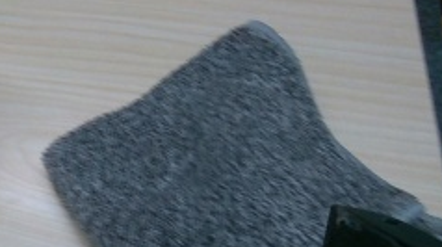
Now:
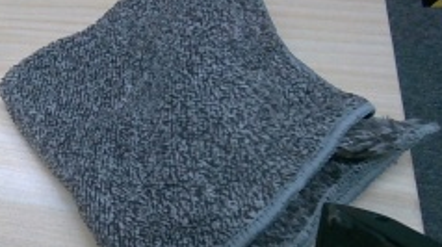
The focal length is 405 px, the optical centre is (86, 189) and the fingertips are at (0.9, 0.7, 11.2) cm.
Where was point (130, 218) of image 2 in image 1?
out of view
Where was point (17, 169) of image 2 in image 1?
[59, 243]
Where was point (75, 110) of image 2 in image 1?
[120, 189]
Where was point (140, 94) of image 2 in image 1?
[184, 174]
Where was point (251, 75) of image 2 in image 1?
[300, 169]
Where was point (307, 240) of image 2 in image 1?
out of view
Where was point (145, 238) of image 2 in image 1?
out of view
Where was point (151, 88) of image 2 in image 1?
[196, 171]
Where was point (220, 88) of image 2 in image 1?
[269, 183]
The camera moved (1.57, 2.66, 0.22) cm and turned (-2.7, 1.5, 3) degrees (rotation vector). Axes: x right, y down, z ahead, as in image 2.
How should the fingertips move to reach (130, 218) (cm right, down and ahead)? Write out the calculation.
Match in image 1: out of view, so can't triangulate
Depth ~ 15.4 cm
Right of the camera = (x - centre x) * depth / focal length = (130 - 86) * 15.4 / 405 = 1.7 cm
Down from the camera = (y - centre y) * depth / focal length = (218 - 189) * 15.4 / 405 = 1.1 cm
From the fingertips = (right, down, depth) - fingertips = (1.7, 1.1, 15.4) - (0.9, 0.7, 11.2) = (0.8, 0.4, 4.2) cm
Between the fingers? no
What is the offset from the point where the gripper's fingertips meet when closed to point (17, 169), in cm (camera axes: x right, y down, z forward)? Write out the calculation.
Match in image 1: (59, 243)
Lens distortion: small
Corrected for the turn = (59, 243) rotated by (2.7, -1.5, -3) degrees = (51, 225)
Parallax in y = 225 - 169 = 56 px
Pixels from centre = 225 - 189 = 36 px
Depth = (focal length * move down - pixels from centre * move ahead) / parallax = (405 * 2.66 - 36 * 0.22) / 56 = (1077.3 - 7.92) / 56 = 1069.38 / 56 = 19.1 cm
Right of the camera = (x - centre x) * depth / focal length = (17 - 86) * 19.1 / 405 = -3.3 cm
Down from the camera = (y - centre y) * depth / focal length = (169 - 189) * 19.1 / 405 = -0.9 cm
From the fingertips = (right, down, depth) - fingertips = (-3.3, -0.9, 19.1) - (0.9, 0.7, 11.2) = (-4.2, -1.6, 7.9) cm
Between the fingers? no
